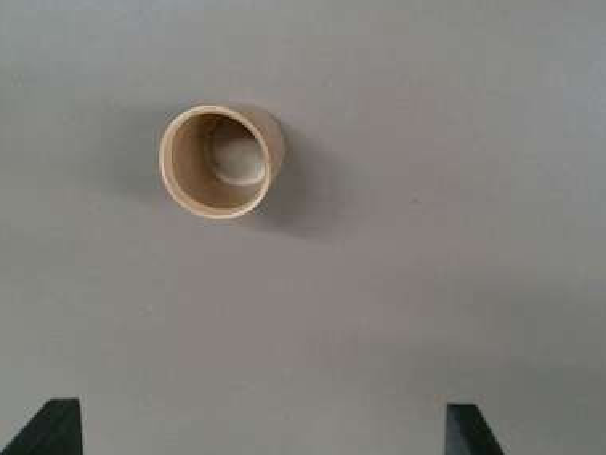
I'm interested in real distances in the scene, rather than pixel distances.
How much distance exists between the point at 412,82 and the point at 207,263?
25.2 cm

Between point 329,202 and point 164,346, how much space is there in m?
0.21

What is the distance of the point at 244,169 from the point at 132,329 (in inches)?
7.71

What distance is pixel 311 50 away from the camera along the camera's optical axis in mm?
542

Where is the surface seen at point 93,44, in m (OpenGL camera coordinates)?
(-0.188, 0.165, -0.550)

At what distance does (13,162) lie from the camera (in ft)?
1.90

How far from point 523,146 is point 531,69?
68 mm

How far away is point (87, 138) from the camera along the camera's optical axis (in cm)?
56.9

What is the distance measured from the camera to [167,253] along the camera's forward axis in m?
0.59

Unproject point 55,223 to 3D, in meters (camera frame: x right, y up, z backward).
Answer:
(-0.234, 0.004, -0.589)

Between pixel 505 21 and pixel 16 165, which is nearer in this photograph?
pixel 505 21

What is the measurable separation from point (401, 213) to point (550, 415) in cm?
24.9

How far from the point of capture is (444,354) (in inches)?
23.57

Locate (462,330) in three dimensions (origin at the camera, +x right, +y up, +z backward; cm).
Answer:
(15.1, -9.7, -59.2)

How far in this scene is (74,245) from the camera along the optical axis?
0.59 meters

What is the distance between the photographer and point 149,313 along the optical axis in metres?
0.60

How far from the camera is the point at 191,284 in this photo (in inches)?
23.44

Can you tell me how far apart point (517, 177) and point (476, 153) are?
4.3 centimetres

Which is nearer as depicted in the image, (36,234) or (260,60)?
(260,60)

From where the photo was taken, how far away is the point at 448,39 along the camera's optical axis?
534mm

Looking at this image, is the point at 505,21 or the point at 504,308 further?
the point at 504,308
